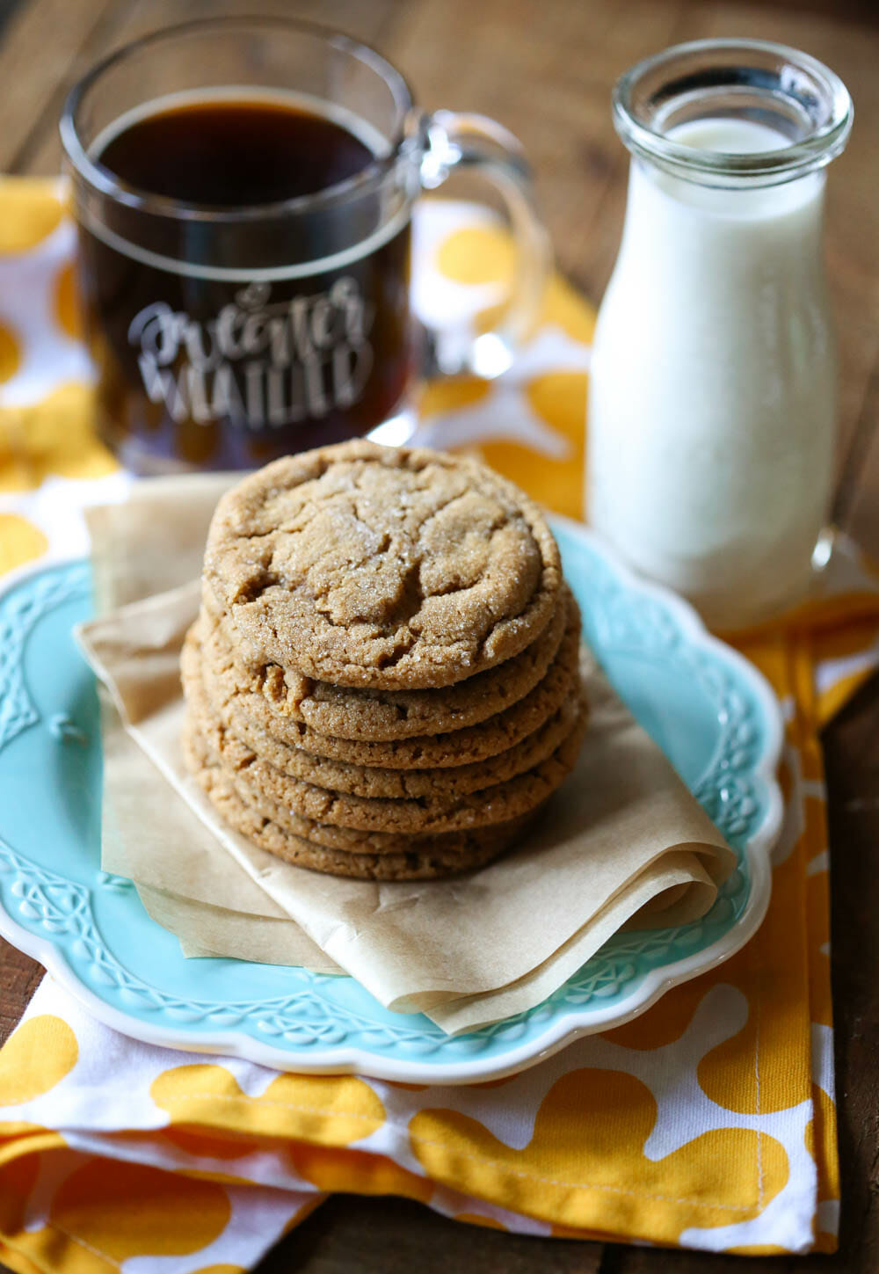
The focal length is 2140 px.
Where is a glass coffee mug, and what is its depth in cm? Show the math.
Location: (268, 240)
Opposite edges: (260, 462), (275, 22)
Span in pixels = sqrt((275 - 260)^2 + (462 - 22)^2) = 440 px
Real span: about 11.7 cm
Distance from the camera = focal length * real span / span in pixels = 2140 * 11.7 / 440 = 56.9 cm
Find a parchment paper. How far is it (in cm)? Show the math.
Location: (374, 925)
Opposite edges: (84, 650), (686, 920)
Span in pixels = sqrt((686 - 84)^2 + (920 - 650)^2) = 660 px
Real span: about 14.4 cm
Distance from the camera = focal length * real span / span in pixels = 2140 * 14.4 / 660 = 46.7 cm
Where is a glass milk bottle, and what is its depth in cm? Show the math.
Location: (719, 331)
Opposite edges: (708, 621), (729, 45)
Span in pixels = sqrt((729 - 708)^2 + (621 - 45)^2) = 576 px
Real span: about 13.9 cm
Distance from the camera = focal length * real span / span in pixels = 2140 * 13.9 / 576 = 51.6 cm
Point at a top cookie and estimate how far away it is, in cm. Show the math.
Location: (382, 564)
Opposite edges: (207, 552), (561, 580)
Span in pixels = sqrt((561 - 207)^2 + (580 - 552)^2) = 355 px
Real span: about 7.6 cm
Distance from the camera = focal length * real span / span in pixels = 2140 * 7.6 / 355 = 45.8 cm
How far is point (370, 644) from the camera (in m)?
0.443
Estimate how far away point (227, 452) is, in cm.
57.7
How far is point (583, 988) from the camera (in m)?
0.447
